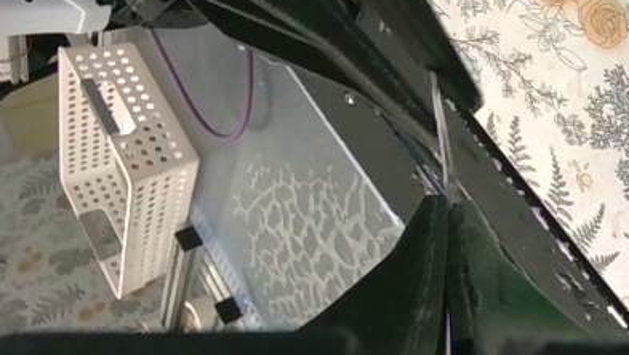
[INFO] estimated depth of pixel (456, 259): 4.0 inches
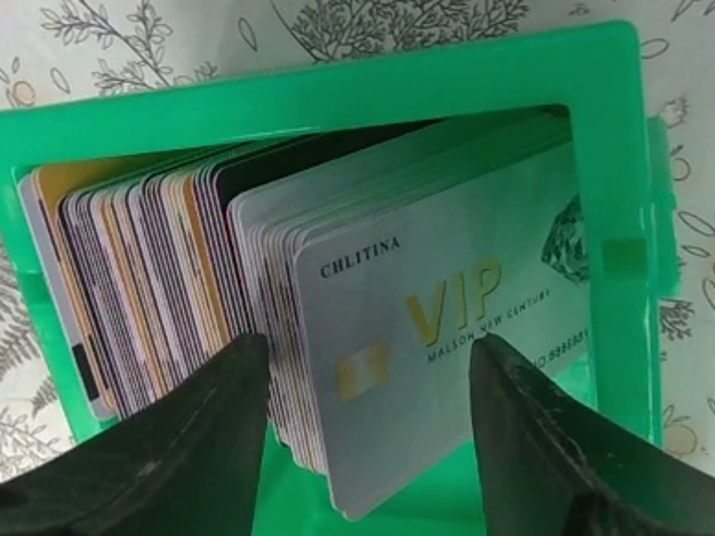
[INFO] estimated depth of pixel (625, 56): 4.4 inches
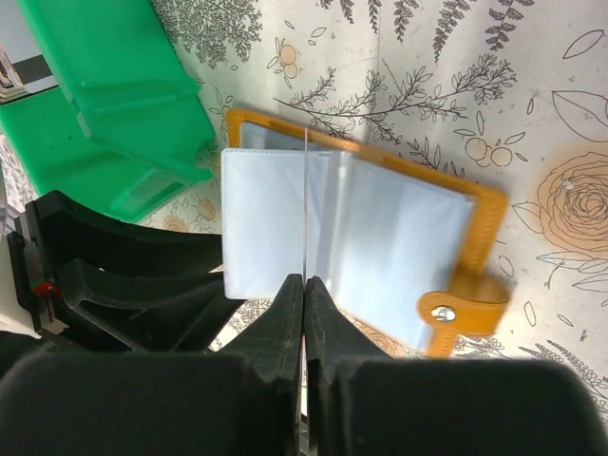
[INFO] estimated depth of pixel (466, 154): 6.8 inches
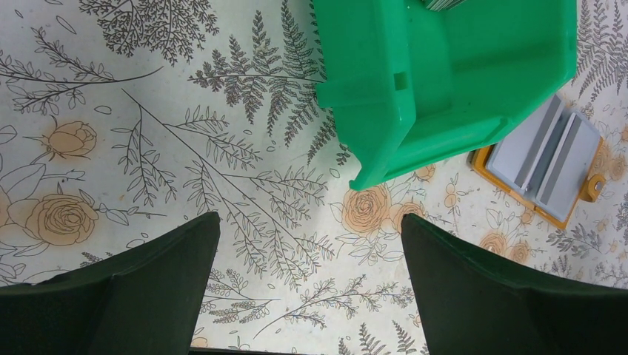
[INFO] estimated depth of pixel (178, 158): 6.7 inches
